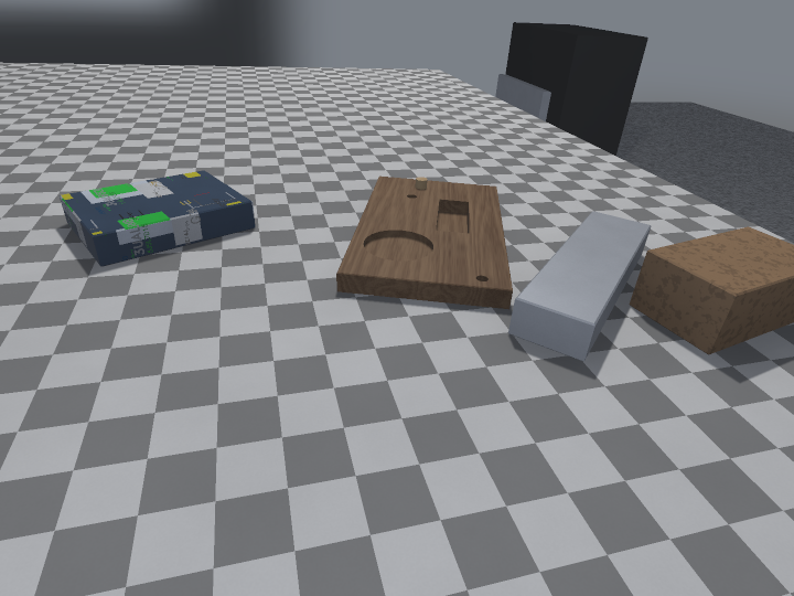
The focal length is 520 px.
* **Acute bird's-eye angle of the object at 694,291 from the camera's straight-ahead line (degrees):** 61 degrees
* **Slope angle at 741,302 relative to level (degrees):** 90 degrees
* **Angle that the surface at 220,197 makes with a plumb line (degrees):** 90 degrees
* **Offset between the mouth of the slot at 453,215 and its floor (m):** 0.009 metres
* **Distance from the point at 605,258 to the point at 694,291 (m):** 0.048 metres
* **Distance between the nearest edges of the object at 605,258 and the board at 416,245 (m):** 0.008 metres
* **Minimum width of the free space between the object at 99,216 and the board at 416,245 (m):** 0.068 metres
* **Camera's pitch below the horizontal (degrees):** 32 degrees
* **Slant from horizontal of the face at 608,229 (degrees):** 0 degrees
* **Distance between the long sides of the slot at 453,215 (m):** 0.021 metres
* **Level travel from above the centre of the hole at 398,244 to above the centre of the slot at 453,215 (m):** 0.061 metres
